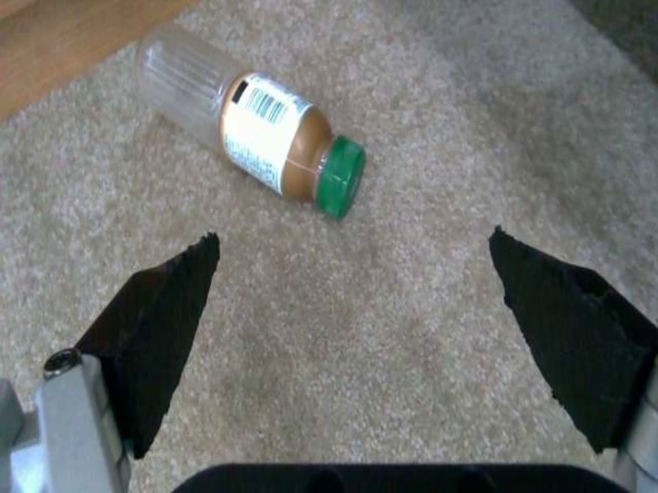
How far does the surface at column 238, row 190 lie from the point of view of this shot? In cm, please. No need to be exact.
about 26 centimeters

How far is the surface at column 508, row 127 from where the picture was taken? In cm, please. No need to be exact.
about 27 centimeters

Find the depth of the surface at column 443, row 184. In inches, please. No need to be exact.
about 10 inches

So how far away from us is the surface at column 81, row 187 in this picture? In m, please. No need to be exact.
about 0.26 meters

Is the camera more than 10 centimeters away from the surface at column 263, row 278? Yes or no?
yes

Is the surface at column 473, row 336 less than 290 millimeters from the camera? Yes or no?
yes

